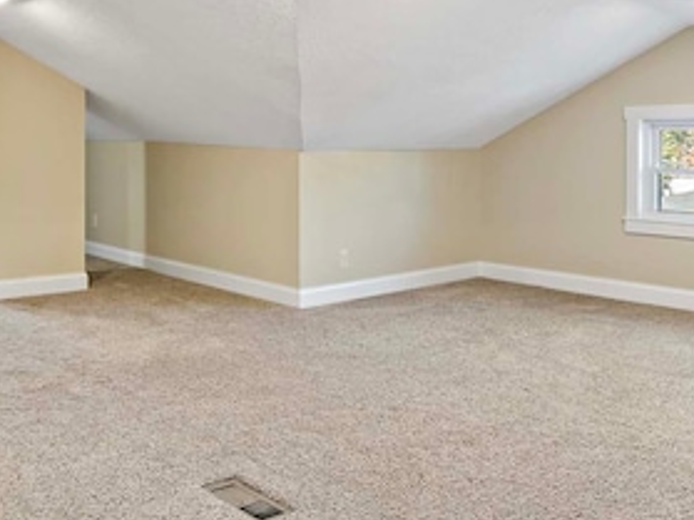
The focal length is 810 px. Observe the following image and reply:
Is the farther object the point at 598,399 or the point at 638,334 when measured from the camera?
the point at 638,334

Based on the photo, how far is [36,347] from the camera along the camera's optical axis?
176 inches

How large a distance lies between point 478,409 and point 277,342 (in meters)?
1.39

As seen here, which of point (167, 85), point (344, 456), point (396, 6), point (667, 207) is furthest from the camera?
point (667, 207)

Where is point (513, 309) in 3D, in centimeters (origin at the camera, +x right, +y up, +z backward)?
(112, -32, -590)

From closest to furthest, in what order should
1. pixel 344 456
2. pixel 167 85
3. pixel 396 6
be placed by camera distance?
1. pixel 344 456
2. pixel 396 6
3. pixel 167 85

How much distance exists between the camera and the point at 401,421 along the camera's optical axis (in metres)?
3.59

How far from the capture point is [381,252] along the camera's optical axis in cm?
628

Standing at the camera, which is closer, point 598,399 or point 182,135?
point 598,399

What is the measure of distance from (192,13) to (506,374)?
2.46 metres

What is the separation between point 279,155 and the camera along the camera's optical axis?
5706 millimetres

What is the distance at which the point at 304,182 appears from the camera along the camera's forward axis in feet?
18.4

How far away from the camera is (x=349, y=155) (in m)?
5.92

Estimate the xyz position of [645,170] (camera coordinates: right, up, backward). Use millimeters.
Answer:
(2139, 679, -6236)

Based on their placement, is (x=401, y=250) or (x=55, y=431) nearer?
(x=55, y=431)

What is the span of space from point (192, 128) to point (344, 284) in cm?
164

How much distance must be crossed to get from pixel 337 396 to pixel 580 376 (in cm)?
131

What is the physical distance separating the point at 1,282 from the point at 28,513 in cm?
346

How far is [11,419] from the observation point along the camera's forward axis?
335 centimetres

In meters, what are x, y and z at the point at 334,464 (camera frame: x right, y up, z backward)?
(-0.06, -0.74, -3.09)

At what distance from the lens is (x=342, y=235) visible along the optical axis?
5938 millimetres

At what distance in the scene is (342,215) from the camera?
5907 mm

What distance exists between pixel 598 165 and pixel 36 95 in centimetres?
424
